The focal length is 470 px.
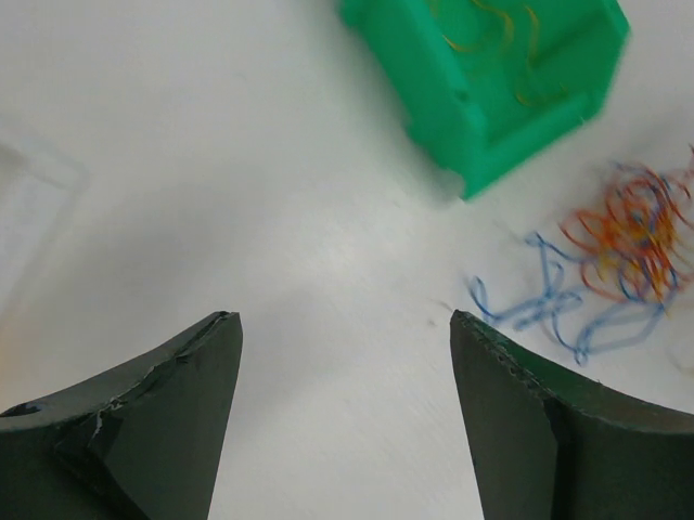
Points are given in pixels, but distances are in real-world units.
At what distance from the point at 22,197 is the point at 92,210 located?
3.9cm

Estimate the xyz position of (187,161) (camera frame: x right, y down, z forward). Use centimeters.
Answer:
(-10.1, -6.2, 29.7)

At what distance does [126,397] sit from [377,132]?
273 mm

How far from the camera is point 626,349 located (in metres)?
0.359

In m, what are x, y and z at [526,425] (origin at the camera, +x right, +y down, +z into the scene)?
(0.033, 0.030, 0.086)

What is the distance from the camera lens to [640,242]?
1.181ft

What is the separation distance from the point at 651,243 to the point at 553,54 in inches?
6.45

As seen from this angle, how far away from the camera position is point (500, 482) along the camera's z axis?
10.0cm

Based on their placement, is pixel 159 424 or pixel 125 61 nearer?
pixel 159 424

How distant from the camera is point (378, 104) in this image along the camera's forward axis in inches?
12.74

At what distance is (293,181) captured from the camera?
0.311m

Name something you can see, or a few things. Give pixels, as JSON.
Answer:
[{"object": "see-through tray", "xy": [25, 173]}]

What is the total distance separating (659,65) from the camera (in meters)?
0.371

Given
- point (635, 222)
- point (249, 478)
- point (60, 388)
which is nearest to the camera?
point (60, 388)

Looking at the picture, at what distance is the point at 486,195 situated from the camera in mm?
338

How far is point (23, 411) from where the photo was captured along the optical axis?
0.073m

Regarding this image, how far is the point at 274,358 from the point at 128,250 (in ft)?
0.370
